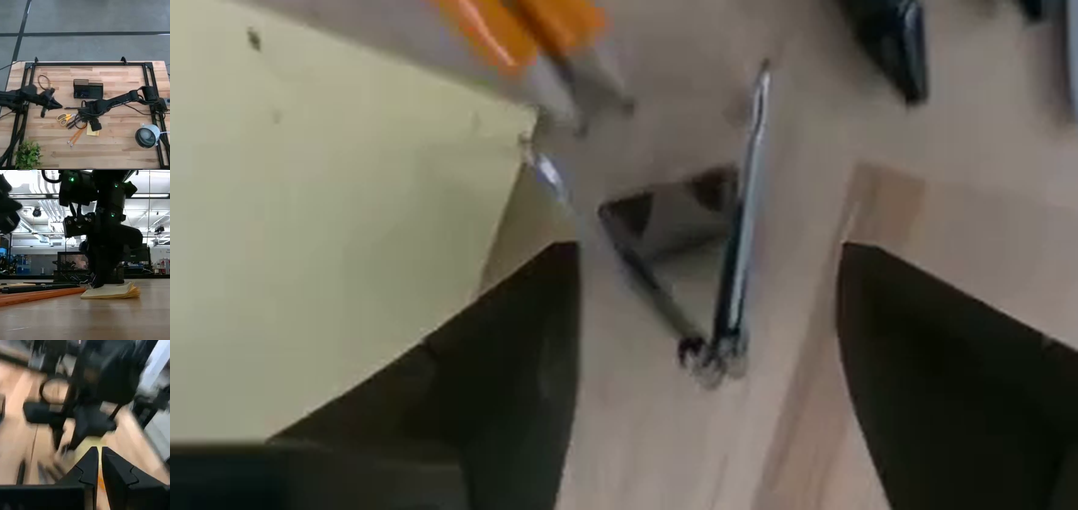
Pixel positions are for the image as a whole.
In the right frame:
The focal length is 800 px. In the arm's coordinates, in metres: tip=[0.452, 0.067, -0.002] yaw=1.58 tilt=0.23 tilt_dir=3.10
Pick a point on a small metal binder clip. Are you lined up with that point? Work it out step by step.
Small metal binder clip: pixel (690, 262)
Going straight down, the gripper lands at: (724, 277)
Error right in the image ≈ -0.005 m
Error up in the image ≈ 0.002 m
Image right, in the arm's axes = (cos(yaw), sin(yaw)) = (cos(1.58), sin(1.58)) = (-0.009, 1.000)
Image up, in the arm's axes = (-sin(yaw), cos(yaw)) = (-1.000, -0.009)
Move = error right × image right + error up × image up = -0.005 × (-0.009, 1.000) + 0.002 × (-1.000, -0.009) = (-0.002, -0.005) m
New position = tip + move = (0.452, 0.067) + (-0.002, -0.005) = (0.450, 0.062) m
Distance to move = √((-0.002)² + (-0.005)²) = 0.005 m
Lined up (within 0.02 m)? 0.005 < 0.02, so yes
